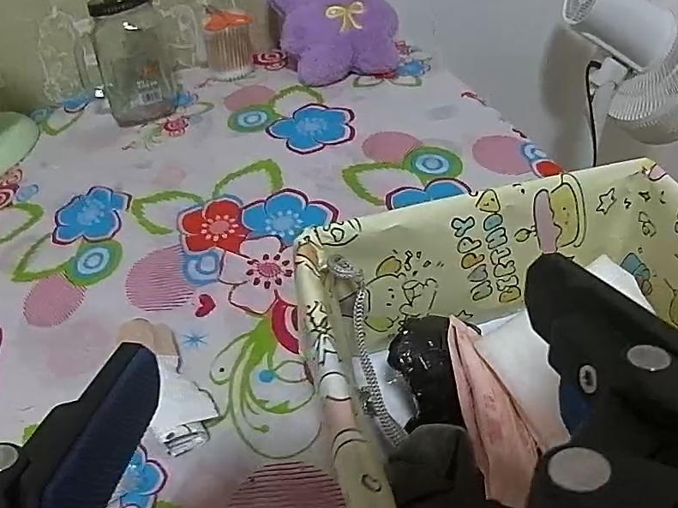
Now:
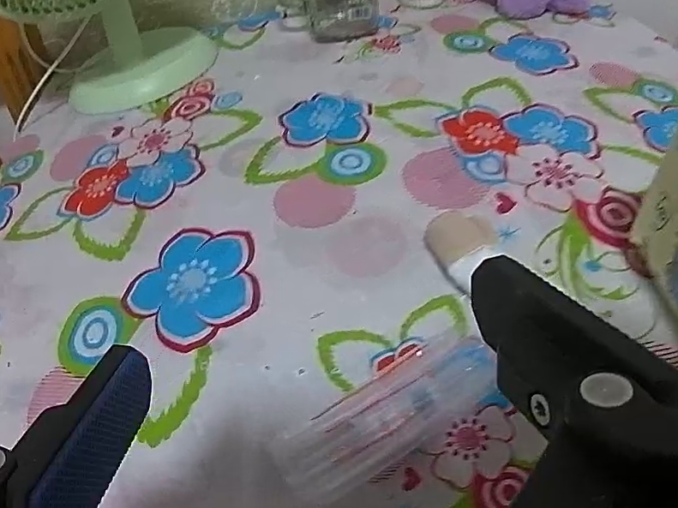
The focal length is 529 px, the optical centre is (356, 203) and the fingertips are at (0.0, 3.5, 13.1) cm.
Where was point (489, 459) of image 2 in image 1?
out of view
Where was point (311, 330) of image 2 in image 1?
[21, 421]
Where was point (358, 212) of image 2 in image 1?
[81, 313]
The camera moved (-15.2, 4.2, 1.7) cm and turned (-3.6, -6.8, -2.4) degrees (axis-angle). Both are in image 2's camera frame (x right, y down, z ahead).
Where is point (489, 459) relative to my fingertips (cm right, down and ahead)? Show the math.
Match in image 1: out of view, so can't triangulate
Estimated depth ≈ 20.0 cm
Right of the camera ≈ 5.6 cm
Down from the camera ≈ 10.9 cm
Offset = (right, down, depth) - fingertips = (5.6, 10.9, 20.0) - (0.0, 3.5, 13.1) = (5.6, 7.4, 6.9) cm
Is that point where the fingertips would close? no
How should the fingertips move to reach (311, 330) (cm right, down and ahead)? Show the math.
Match in image 1: (21, 421)
Lens distortion: too large to triangulate
Estimated depth ≈ 26.4 cm
Right of the camera ≈ -2.3 cm
Down from the camera ≈ 6.5 cm
Offset = (right, down, depth) - fingertips = (-2.3, 6.5, 26.4) - (0.0, 3.5, 13.1) = (-2.3, 3.0, 13.3) cm
Is that point where the fingertips would close? no
